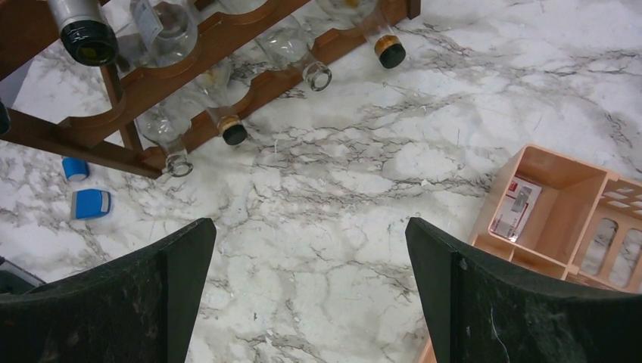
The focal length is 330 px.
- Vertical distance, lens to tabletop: 38.7 centimetres
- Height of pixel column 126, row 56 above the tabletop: 2.9 centimetres
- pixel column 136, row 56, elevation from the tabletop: 1.9 centimetres
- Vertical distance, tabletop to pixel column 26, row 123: 17.7 centimetres
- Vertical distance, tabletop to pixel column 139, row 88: 14.1 centimetres
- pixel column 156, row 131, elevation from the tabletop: 5.9 centimetres
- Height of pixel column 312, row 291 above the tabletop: 0.0 centimetres
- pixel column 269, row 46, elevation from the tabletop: 6.5 centimetres
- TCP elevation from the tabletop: 24.3 centimetres
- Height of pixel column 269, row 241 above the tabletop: 0.0 centimetres
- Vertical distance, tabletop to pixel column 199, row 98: 4.6 centimetres
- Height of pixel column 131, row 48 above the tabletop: 3.2 centimetres
